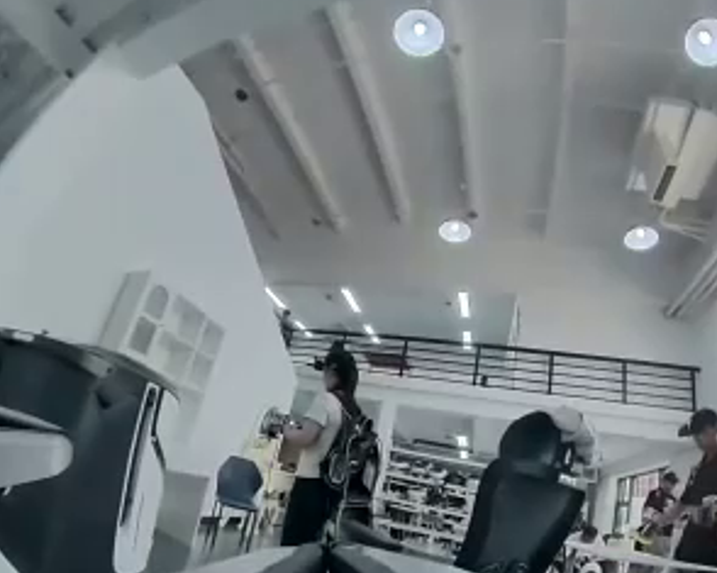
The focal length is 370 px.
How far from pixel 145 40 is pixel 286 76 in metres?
4.272

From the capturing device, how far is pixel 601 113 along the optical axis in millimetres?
4508

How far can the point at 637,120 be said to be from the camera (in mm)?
4363

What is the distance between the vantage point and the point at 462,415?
5.656 metres

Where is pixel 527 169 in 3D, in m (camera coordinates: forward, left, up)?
(5.688, -2.694, 1.930)

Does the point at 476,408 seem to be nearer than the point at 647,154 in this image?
No

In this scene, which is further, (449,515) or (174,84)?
(449,515)

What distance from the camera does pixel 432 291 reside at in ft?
23.114

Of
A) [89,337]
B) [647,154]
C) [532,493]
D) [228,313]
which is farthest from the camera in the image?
[647,154]

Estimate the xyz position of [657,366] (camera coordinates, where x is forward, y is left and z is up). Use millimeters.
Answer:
(5216, -5078, -1139)

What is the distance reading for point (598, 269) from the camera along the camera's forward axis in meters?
6.256

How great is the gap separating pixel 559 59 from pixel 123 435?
18.737 feet

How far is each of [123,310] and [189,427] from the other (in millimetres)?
1149

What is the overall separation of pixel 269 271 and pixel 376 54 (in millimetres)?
4648

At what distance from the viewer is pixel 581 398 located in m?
5.187

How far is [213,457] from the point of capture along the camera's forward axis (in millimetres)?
3003

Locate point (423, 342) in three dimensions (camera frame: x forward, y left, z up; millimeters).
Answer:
(6611, -1188, -1004)

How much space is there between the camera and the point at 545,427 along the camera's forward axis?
863 millimetres

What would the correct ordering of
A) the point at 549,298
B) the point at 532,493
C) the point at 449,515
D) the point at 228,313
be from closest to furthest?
the point at 532,493
the point at 228,313
the point at 449,515
the point at 549,298

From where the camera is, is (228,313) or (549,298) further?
(549,298)

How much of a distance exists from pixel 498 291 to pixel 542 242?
1.307 meters

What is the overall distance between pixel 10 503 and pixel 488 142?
6363 mm

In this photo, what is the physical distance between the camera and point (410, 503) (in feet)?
17.109
